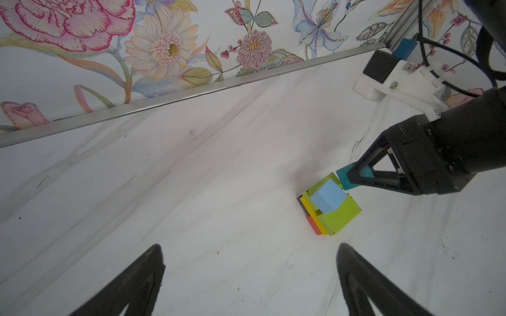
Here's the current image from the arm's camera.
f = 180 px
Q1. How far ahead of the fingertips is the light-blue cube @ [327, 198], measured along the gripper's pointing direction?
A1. Approx. 0.123 m.

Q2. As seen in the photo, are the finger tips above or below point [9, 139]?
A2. Below.

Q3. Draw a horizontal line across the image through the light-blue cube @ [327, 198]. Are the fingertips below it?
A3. Yes.

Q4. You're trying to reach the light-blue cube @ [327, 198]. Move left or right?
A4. Right!

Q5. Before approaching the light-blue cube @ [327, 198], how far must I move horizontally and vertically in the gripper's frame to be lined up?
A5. 0.104 m to the right and 0.067 m down.

